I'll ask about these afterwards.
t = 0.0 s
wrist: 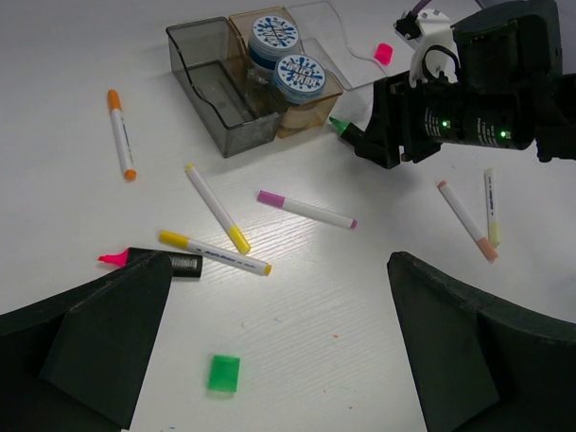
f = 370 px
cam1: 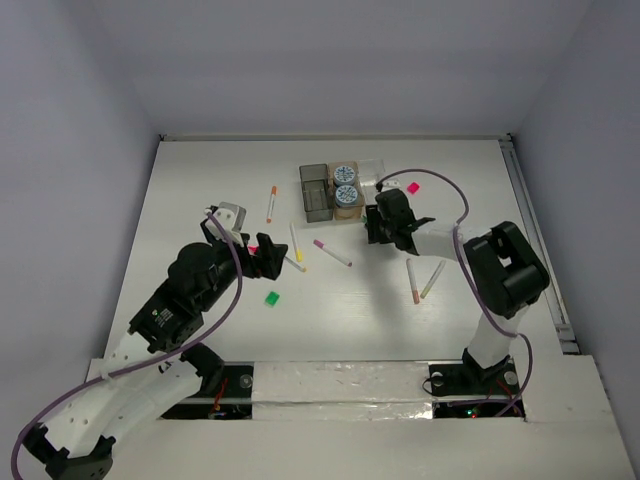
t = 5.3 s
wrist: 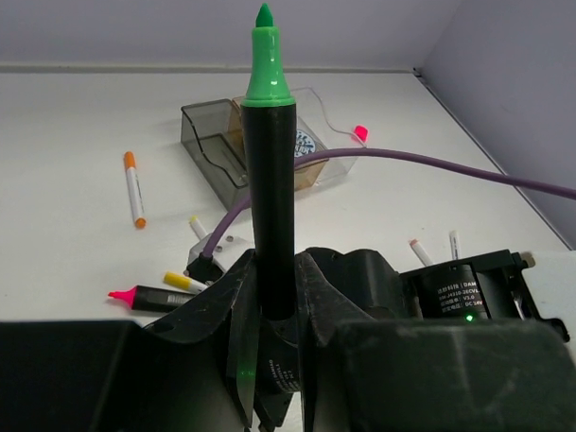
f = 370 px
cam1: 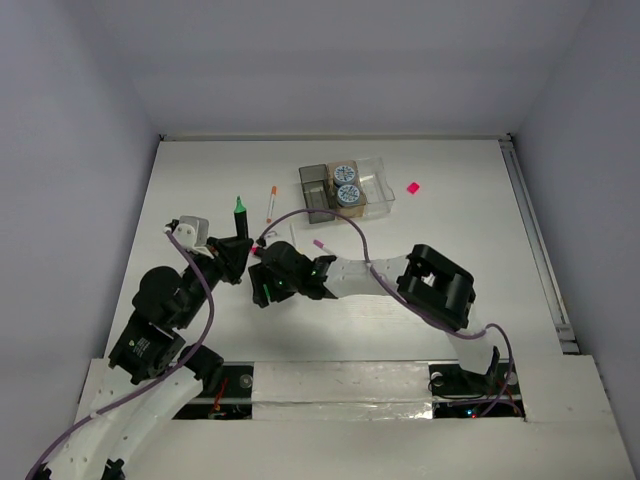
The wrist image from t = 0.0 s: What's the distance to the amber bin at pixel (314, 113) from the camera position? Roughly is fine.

Measured from the camera, the amber bin at pixel (314, 113) is 19in away.

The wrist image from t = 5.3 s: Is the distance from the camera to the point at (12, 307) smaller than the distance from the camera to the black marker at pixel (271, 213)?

no

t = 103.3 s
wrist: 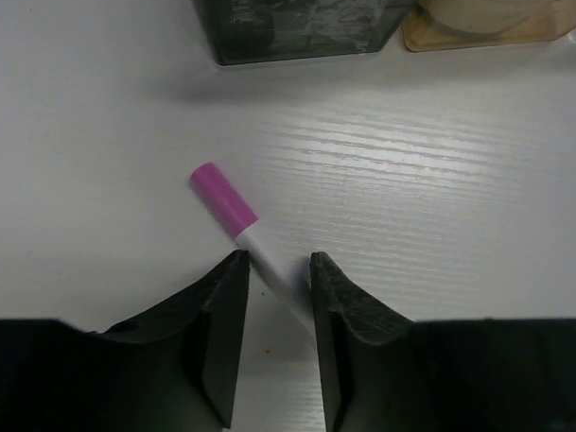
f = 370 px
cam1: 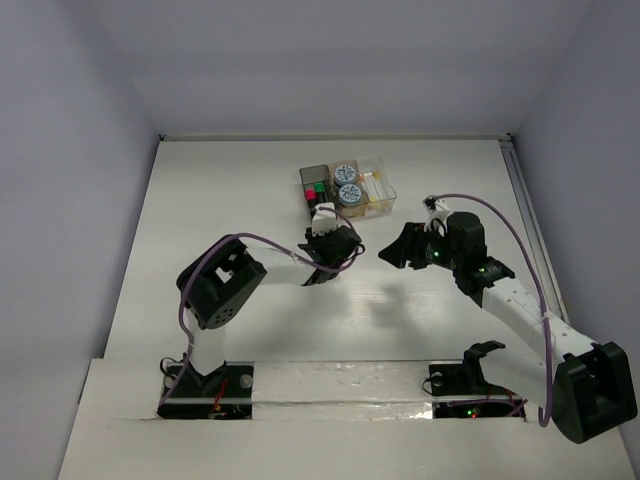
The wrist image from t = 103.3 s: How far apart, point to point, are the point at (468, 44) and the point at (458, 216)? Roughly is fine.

The distance separating the point at (468, 44) and the point at (458, 216) is roughly 3in.

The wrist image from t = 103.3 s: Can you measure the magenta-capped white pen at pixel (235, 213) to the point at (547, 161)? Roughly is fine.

Measured in 3D, the distance from the magenta-capped white pen at pixel (235, 213) to the point at (547, 161) is 5in.

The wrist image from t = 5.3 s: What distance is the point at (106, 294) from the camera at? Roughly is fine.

Looking through the camera, the point at (106, 294) is about 16in away.

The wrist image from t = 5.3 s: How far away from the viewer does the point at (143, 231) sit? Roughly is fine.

The depth at the point at (143, 231) is 18in.

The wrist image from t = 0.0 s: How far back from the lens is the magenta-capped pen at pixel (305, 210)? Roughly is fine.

The depth of the magenta-capped pen at pixel (305, 210) is 17in.

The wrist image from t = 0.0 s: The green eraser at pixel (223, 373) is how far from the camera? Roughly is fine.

Seen from the camera, the green eraser at pixel (223, 373) lies at a depth of 14in.

